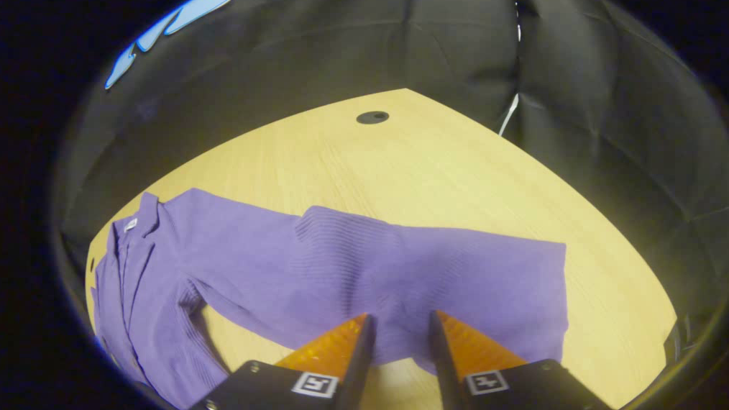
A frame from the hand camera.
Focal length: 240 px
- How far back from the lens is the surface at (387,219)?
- 20.0 cm
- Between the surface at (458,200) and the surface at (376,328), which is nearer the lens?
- The surface at (376,328)
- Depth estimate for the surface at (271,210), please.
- 22.6 cm
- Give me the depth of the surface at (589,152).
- 29.3 cm
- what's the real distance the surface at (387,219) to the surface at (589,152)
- 46.6 cm
